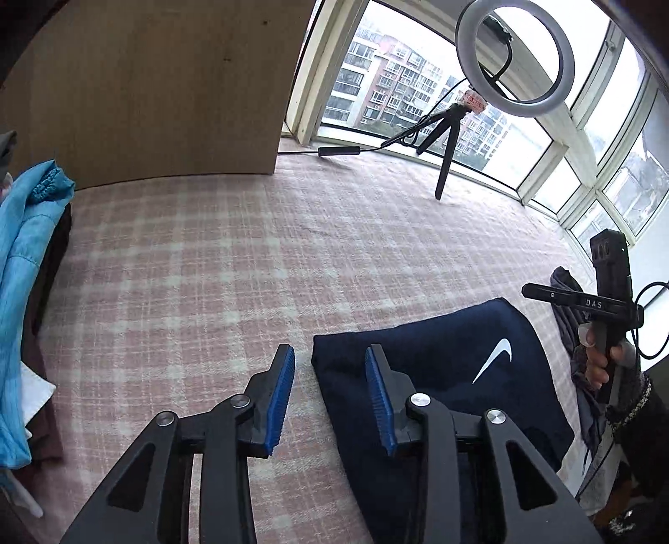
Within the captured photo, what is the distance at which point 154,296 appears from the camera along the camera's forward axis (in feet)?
0.600

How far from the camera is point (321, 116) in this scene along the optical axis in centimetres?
39.6

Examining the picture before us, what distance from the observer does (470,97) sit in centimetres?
30.5

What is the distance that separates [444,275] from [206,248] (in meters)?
0.285

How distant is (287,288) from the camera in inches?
9.11

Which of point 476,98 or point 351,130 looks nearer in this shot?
point 476,98

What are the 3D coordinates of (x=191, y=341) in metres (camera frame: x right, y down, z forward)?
(-0.108, 0.046, 0.174)

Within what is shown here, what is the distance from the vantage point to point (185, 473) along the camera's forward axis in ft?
0.168

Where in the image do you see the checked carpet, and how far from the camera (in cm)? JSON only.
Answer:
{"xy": [209, 272], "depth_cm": 21.5}

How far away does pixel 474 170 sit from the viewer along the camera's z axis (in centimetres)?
65.9

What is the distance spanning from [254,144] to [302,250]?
0.523 feet

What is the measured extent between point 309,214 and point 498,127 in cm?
66.2

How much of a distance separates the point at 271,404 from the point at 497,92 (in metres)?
0.506

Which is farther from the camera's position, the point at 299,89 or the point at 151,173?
the point at 299,89

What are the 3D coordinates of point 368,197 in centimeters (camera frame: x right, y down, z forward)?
(5.6, -12.4, 36.6)

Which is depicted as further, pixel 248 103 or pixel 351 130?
pixel 351 130

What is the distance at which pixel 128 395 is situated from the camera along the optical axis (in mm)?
131

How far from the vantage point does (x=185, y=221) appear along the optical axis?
23.9 centimetres
